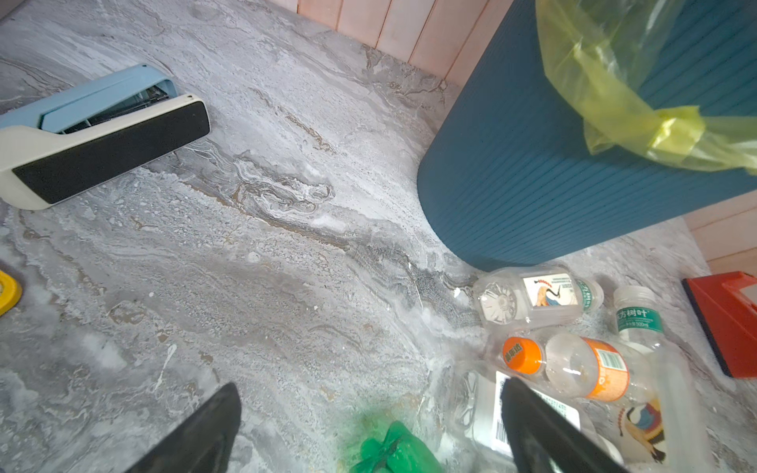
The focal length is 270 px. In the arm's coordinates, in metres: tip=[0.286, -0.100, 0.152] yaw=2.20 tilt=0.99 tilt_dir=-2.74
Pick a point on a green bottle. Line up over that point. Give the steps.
Green bottle: pixel (403, 454)
Where the gripper would land: (310, 397)
Error right in the image ≈ 0.059 m
Error up in the image ≈ -0.033 m
Image right, in the arm's axes = (cos(yaw), sin(yaw)) = (cos(2.20), sin(2.20)) = (-0.589, 0.808)
Image up, in the arm's axes = (-sin(yaw), cos(yaw)) = (-0.808, -0.589)
Move = error right × image right + error up × image up = 0.059 × (-0.589, 0.808) + (-0.033) × (-0.808, -0.589) = (-0.008, 0.067) m
Goal = tip + move = (0.286, -0.100) + (-0.008, 0.067) = (0.278, -0.033) m
Length of the move = √((-0.008)² + 0.067²) = 0.067 m
Lined up already (within 0.02 m)? 0.067 ≥ 0.02, so no
